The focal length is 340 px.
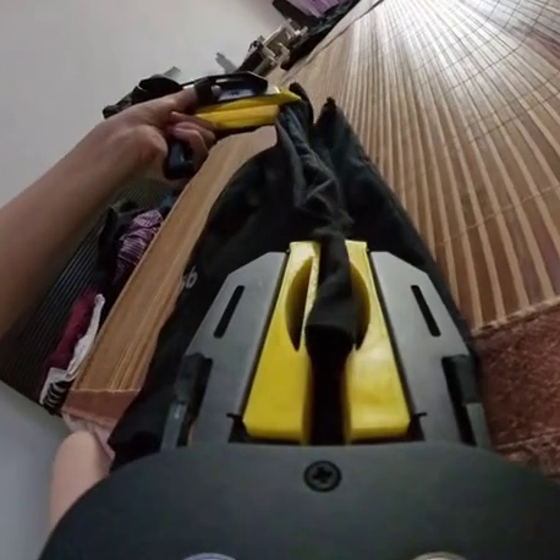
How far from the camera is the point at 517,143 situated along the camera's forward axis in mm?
178

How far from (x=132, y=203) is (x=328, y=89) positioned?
51.67 inches

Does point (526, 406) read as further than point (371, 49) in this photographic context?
No

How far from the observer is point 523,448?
10.7cm

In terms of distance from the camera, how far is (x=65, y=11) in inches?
72.09

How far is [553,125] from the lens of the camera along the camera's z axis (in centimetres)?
15.7

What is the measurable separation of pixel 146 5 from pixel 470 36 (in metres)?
3.357

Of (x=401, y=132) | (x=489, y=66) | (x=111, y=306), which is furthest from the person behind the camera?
(x=111, y=306)

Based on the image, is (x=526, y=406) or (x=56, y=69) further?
(x=56, y=69)

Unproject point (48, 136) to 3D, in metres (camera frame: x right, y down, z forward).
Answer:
(-1.403, -0.755, 1.685)

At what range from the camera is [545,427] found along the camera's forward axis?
103 millimetres

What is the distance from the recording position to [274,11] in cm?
382.7

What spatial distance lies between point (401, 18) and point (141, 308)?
90.0 cm

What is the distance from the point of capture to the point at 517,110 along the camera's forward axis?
18.9 cm

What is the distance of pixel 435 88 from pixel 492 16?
0.128 metres

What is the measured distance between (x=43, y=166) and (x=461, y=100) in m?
2.094

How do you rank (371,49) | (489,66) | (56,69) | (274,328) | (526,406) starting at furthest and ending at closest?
(56,69) > (371,49) > (489,66) > (526,406) > (274,328)

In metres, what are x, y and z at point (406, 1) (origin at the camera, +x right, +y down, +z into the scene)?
(0.293, -0.655, 0.605)

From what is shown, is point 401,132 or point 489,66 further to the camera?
point 401,132

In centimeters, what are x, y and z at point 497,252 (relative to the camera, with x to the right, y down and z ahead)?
(11.6, -1.0, 16.2)

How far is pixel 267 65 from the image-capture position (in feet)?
7.879

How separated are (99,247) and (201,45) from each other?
2.378 meters

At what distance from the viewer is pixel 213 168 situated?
1.209 metres
